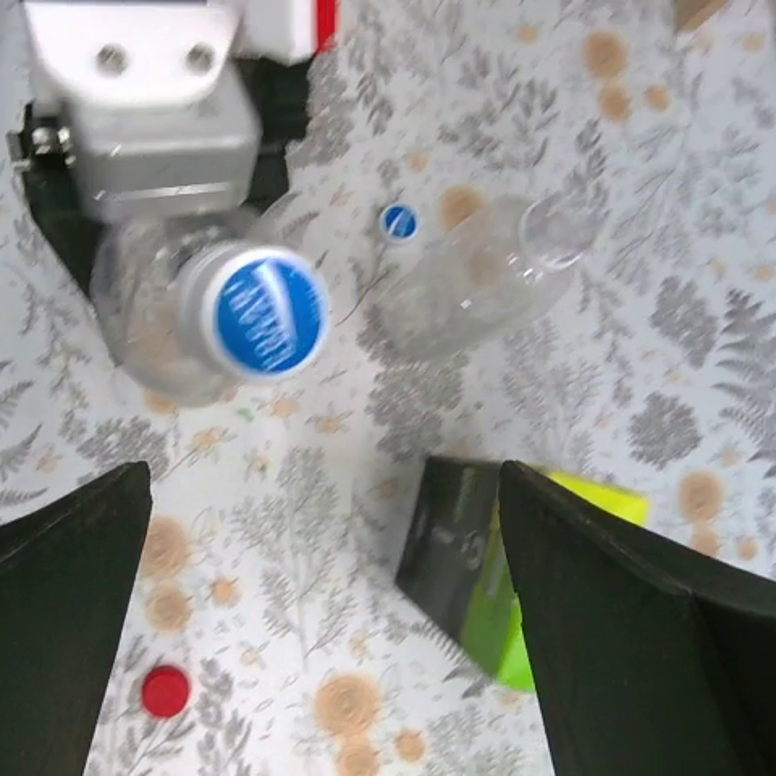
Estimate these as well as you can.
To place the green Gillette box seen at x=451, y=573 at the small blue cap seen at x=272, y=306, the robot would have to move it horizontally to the left in the image.
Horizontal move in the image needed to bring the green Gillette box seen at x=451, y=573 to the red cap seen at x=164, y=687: left.
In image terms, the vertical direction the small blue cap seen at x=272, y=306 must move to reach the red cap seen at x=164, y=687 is down.
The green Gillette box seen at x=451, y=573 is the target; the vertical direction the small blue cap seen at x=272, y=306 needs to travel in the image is down.
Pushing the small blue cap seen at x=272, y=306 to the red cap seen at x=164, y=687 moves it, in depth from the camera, farther
